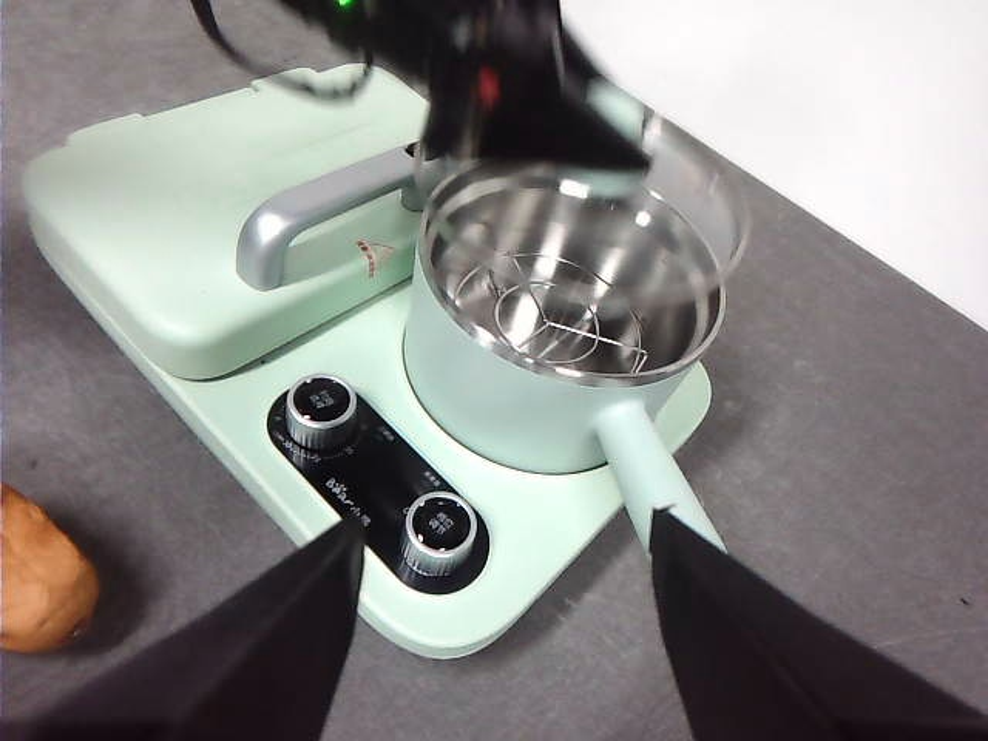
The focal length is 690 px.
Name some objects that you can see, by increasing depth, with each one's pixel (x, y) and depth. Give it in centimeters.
1. brown bread roll: [50, 590], 28.9 cm
2. light green cooking appliance: [156, 224], 36.6 cm
3. light green saucepan: [554, 312], 39.7 cm

